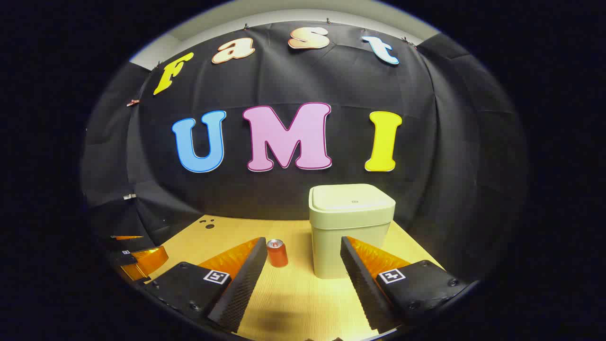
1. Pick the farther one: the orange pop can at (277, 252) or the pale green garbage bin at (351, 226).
The orange pop can.
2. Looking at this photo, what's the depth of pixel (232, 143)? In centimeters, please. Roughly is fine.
Approx. 58 centimeters.
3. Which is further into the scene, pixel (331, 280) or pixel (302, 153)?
Pixel (302, 153).
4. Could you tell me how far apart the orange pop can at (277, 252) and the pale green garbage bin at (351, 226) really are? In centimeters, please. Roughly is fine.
Approx. 26 centimeters.
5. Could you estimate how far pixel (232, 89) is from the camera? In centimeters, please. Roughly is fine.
Approx. 50 centimeters.
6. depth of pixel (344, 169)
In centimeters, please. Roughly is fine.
Approx. 63 centimeters.
